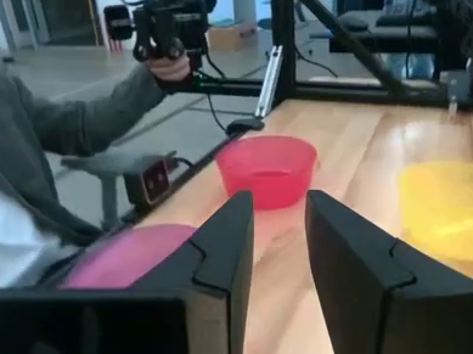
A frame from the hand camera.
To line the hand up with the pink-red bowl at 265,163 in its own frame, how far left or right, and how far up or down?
9 mm right; 150 mm down
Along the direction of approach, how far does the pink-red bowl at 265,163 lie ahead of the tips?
354 mm
